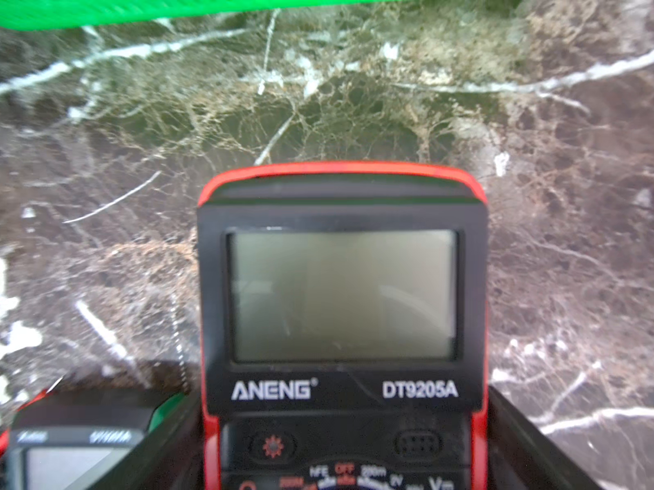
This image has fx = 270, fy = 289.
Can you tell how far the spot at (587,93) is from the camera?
About 12.5 cm from the camera.

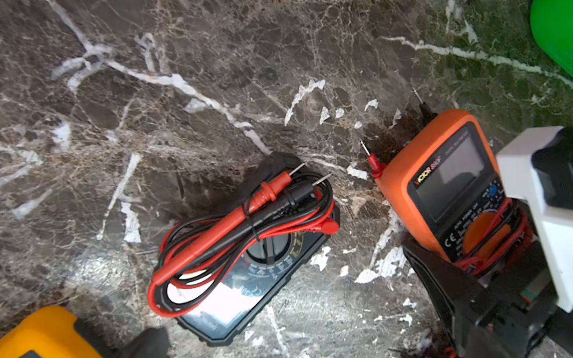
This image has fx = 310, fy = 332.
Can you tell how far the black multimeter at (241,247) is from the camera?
About 18.2 cm from the camera.

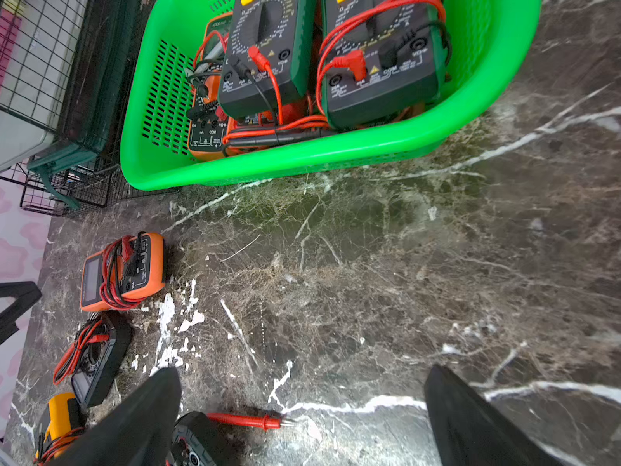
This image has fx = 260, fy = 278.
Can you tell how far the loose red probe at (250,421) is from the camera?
About 25.6 cm from the camera.

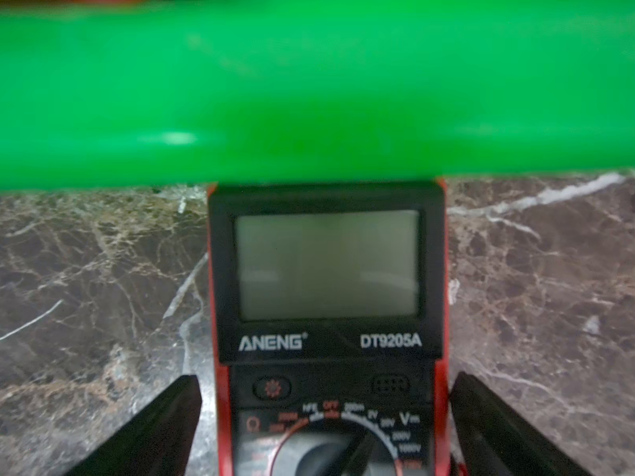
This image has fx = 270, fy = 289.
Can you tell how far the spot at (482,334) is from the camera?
About 12.3 cm from the camera.

